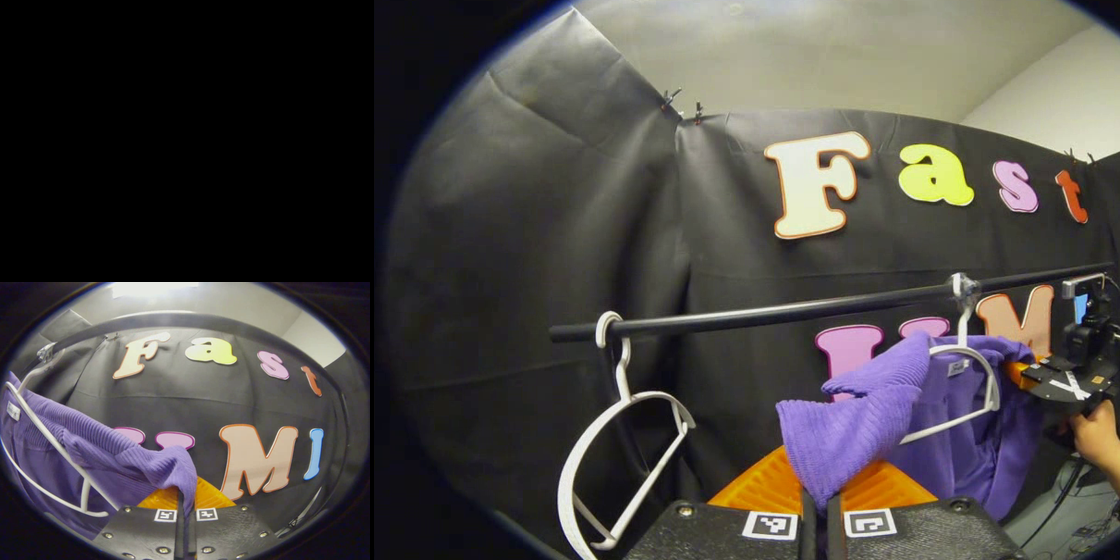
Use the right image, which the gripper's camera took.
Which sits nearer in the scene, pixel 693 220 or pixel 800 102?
pixel 693 220

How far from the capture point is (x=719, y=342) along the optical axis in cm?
61.5

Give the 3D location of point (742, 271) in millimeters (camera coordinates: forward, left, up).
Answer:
(649, 9, 21)

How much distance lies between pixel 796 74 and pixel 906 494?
1.957 meters

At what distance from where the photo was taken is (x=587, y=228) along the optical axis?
1.324 ft

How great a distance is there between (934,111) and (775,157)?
1776 millimetres

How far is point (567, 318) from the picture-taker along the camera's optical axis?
33.8 centimetres

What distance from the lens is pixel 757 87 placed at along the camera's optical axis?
1466 mm

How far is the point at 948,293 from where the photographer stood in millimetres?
237

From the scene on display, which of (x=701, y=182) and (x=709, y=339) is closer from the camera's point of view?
(x=709, y=339)

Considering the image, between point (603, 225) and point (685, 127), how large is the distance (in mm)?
543

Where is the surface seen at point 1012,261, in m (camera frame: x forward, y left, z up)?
(0.549, -0.690, 0.067)

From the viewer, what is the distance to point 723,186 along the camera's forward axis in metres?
0.698

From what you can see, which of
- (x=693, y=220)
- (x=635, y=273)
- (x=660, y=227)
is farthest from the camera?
(x=693, y=220)

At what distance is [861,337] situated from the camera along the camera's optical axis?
59.3 centimetres

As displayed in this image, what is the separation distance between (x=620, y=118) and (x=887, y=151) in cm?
65.5

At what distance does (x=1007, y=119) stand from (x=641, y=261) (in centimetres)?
217.9

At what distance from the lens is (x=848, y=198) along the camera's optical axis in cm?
63.1

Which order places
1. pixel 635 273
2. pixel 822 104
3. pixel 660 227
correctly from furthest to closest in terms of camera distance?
pixel 822 104 > pixel 660 227 > pixel 635 273

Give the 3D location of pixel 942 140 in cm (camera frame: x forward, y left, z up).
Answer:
(64.2, -54.3, 49.1)

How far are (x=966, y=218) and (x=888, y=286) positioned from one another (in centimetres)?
31.4

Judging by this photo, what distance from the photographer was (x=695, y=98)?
5.080 feet

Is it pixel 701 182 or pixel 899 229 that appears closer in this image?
pixel 899 229
